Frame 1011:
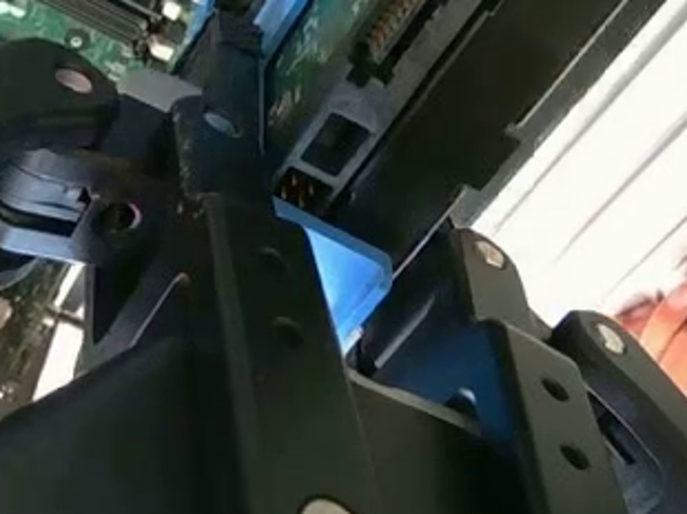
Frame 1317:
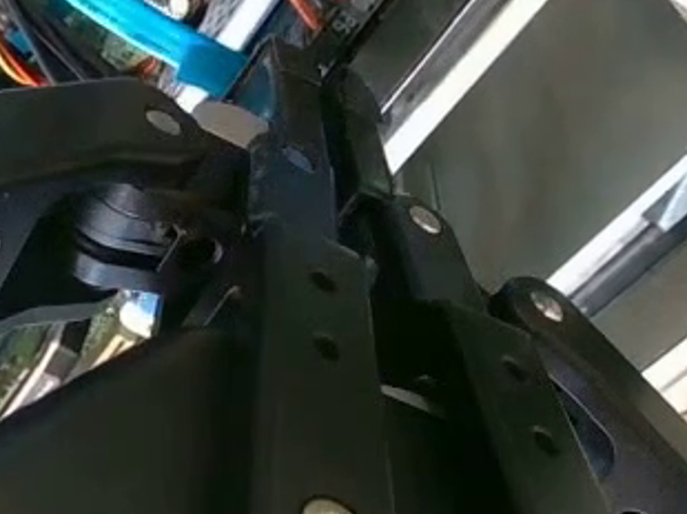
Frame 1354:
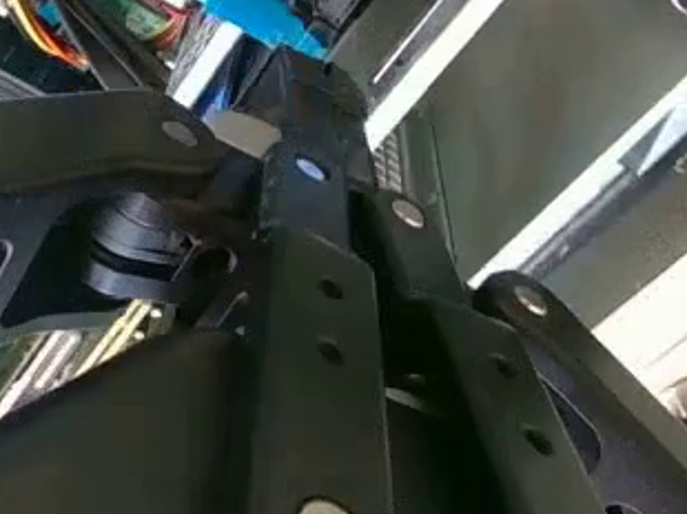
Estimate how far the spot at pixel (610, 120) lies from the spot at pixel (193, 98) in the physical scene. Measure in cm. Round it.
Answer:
10
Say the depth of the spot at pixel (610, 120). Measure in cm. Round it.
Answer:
21
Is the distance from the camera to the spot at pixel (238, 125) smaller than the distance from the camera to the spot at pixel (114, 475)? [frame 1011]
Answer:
No.
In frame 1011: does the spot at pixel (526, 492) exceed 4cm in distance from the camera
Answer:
Yes.
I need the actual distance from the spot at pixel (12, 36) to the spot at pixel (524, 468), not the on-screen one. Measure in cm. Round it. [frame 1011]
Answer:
36
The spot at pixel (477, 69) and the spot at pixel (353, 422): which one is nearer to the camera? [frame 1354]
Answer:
spot at pixel (353, 422)
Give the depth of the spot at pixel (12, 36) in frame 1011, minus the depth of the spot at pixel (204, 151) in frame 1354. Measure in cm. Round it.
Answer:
26
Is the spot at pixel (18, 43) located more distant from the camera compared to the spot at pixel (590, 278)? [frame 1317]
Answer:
Yes.
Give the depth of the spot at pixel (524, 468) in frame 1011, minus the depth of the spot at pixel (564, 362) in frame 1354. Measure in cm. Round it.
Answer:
-3
